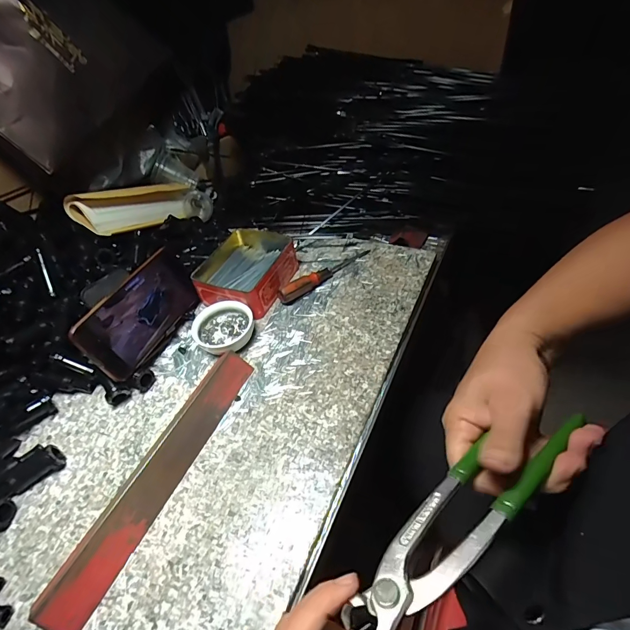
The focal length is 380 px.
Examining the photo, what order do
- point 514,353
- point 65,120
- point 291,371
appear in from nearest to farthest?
1. point 514,353
2. point 291,371
3. point 65,120

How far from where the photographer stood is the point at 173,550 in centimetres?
31.5

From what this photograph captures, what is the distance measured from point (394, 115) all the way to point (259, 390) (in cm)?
48.0

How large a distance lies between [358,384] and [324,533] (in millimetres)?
143

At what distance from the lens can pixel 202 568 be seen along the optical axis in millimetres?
303

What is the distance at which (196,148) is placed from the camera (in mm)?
704

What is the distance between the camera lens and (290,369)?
0.43 metres

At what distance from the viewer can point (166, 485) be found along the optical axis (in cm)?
34.8

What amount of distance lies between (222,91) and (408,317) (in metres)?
0.66

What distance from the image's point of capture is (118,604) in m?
0.29

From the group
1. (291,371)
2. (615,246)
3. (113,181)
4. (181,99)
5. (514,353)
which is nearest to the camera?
(514,353)

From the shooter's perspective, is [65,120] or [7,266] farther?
[65,120]

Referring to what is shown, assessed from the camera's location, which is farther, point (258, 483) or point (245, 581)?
point (258, 483)

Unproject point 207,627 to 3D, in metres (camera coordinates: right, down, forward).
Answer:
(-0.078, 0.227, 0.276)

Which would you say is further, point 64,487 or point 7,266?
point 7,266

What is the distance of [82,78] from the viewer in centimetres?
53.0

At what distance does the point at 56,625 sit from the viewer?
0.28 m

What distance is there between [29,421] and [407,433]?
1.518 ft

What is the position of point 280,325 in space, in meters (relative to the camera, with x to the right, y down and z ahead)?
(-0.044, 0.014, 0.477)

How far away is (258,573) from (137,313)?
0.986 ft

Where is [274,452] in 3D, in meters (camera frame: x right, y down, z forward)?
(-0.039, 0.131, 0.362)

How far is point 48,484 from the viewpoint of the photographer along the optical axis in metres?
0.37

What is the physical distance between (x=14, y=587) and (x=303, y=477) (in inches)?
9.90
